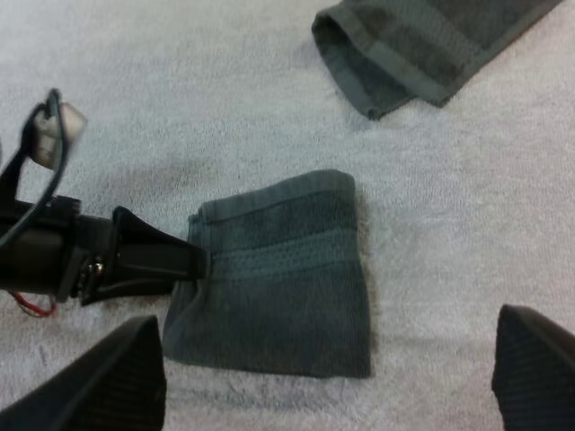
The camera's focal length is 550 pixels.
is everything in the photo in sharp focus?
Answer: no, the dark shapes in the bottom corners look blurry.
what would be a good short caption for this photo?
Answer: robot gripper handling dark cloth
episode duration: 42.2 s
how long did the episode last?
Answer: the episode lasted 42.2 s.
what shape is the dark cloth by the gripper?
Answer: it's roughly a square with slightly uneven edges.
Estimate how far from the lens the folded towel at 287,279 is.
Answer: 42.1 cm
